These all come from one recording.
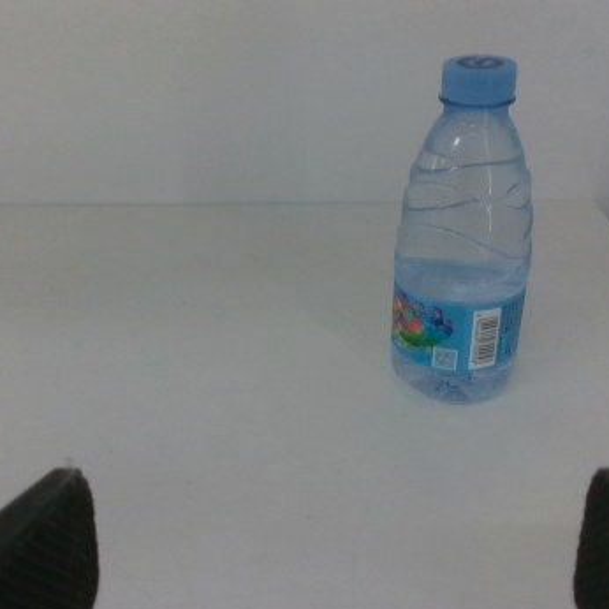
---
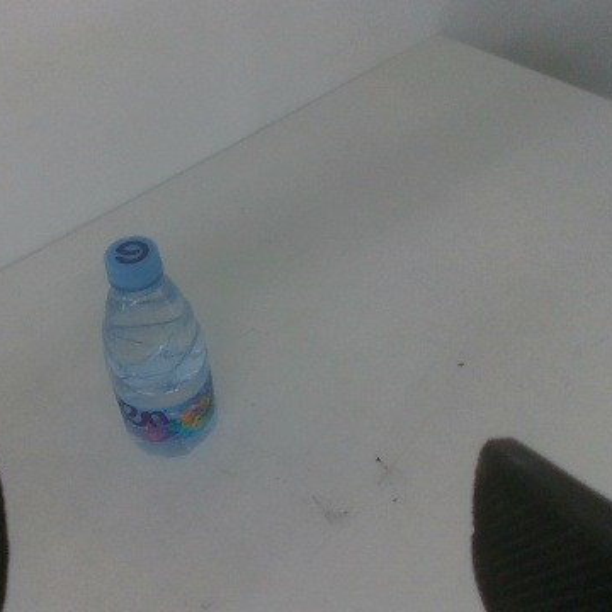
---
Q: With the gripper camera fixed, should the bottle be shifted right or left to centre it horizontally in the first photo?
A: left
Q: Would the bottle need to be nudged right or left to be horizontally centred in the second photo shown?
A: right
